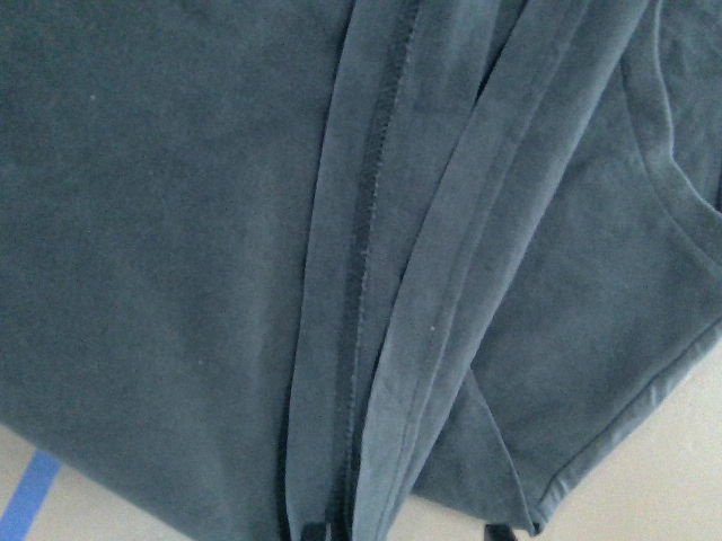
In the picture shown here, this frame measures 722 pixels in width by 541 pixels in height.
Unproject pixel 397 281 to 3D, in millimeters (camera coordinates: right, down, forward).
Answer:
(13, 4, 189)

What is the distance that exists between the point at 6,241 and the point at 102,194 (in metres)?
0.030

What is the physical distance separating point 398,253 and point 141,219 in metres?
0.088

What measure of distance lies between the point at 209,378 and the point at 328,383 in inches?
1.60

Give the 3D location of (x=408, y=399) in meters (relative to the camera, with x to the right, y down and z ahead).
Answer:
(0.017, 0.047, 0.186)

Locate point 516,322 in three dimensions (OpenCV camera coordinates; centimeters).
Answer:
(6.2, 2.2, 21.0)

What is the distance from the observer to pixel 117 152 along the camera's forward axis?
16.7cm

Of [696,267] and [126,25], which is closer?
[126,25]

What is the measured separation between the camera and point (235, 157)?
177 mm

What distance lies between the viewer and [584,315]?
214 mm

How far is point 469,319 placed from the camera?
7.58 inches

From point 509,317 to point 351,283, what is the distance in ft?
0.225

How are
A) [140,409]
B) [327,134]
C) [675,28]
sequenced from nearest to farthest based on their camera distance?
[140,409] → [327,134] → [675,28]

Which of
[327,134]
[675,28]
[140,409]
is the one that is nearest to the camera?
[140,409]

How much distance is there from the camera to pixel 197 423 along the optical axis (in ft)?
0.563

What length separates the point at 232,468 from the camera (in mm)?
177

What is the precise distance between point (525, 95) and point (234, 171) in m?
0.111

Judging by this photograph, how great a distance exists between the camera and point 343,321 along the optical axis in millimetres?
186

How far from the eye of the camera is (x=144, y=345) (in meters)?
0.166

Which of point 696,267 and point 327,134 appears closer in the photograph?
point 327,134

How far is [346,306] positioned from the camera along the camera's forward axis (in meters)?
0.186

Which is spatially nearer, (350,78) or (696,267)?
(350,78)

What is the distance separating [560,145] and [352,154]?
7.8 centimetres
